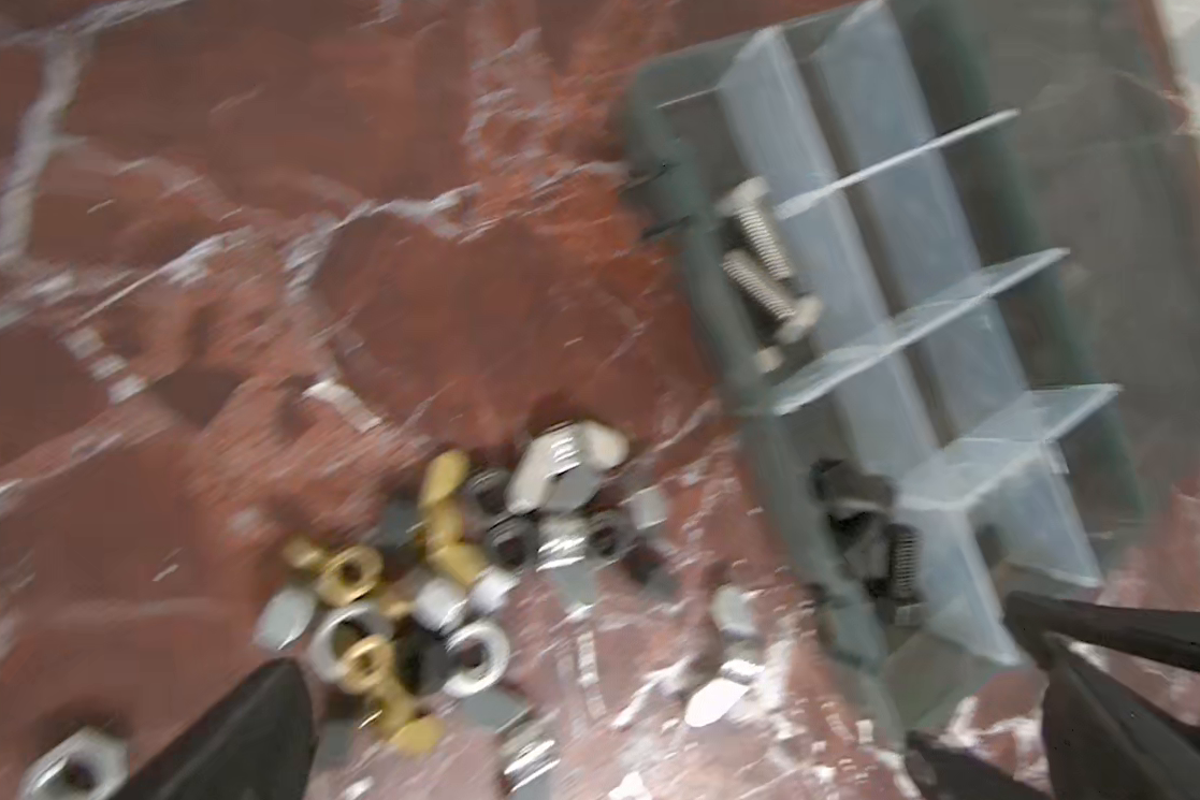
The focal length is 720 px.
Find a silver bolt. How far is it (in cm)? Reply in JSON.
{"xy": [741, 205], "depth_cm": 34.4}
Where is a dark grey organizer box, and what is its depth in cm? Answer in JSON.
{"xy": [842, 102], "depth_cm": 39.1}
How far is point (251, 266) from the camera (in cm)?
27.8
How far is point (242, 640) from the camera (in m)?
0.258
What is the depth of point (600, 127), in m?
0.345
